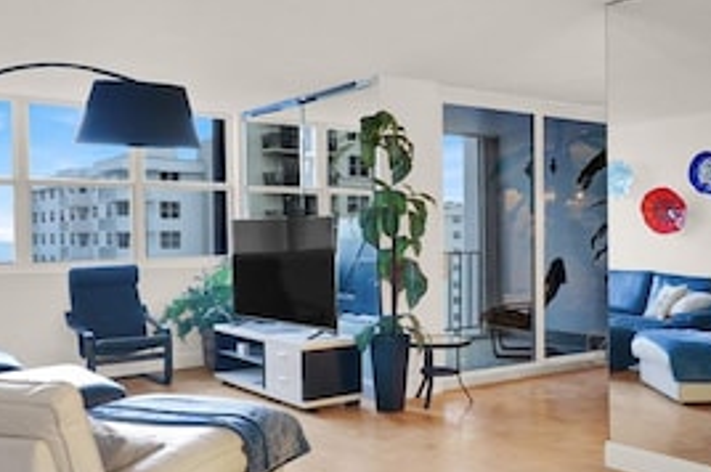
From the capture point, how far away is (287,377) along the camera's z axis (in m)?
5.84

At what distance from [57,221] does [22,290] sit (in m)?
0.63

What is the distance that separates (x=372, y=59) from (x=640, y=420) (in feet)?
9.22

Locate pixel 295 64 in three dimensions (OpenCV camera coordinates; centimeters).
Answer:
(-39, -115, 575)

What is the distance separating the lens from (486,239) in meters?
6.91

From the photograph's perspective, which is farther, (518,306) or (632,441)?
(518,306)

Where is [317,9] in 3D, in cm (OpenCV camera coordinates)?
(-19, -115, 436)

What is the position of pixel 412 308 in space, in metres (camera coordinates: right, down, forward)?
(0.42, 0.52, 6.04)

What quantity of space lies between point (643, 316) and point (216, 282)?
4090mm

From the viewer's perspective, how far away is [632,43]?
13.5 feet

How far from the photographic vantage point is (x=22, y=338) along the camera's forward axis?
6.93 metres

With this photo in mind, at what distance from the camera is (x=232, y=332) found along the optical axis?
259 inches

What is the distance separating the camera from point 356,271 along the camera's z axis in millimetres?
6465

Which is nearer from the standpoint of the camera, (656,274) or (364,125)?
(656,274)

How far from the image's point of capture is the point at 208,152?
25.8 feet

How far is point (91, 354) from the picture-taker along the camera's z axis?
6.30 metres

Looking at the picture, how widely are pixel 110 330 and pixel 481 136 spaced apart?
328 centimetres

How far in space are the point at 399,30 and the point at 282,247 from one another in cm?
200

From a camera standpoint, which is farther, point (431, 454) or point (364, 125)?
point (364, 125)

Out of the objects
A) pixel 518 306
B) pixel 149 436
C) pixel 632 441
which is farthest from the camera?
pixel 518 306

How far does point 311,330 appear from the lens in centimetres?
614

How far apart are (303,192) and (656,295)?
167 inches

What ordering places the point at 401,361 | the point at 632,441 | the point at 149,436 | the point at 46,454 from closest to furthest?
1. the point at 46,454
2. the point at 149,436
3. the point at 632,441
4. the point at 401,361
